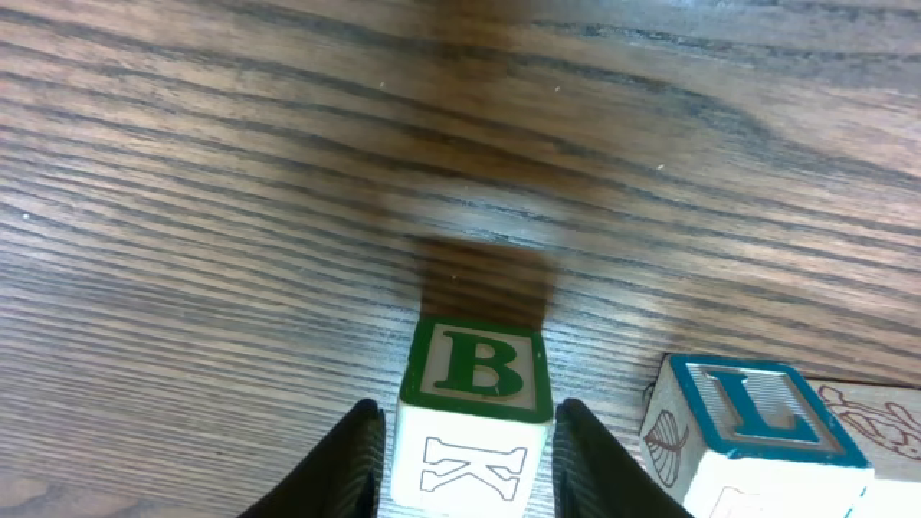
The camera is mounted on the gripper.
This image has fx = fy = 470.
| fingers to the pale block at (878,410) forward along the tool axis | 0.7cm |
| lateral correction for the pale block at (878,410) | 9.3cm right |
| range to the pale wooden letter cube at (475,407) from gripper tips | 1.4cm |
